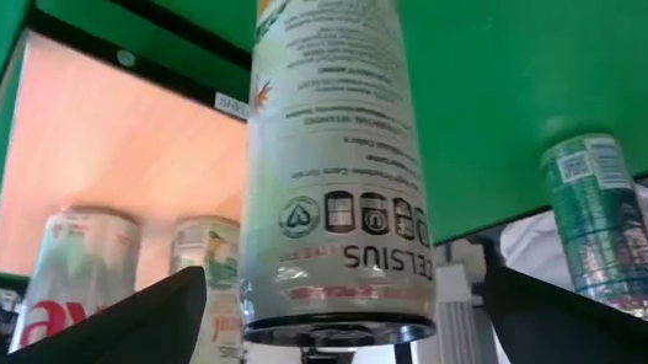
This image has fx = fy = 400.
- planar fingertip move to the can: left: 0.5 cm, then up: 2.8 cm
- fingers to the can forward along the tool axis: 0.5 cm
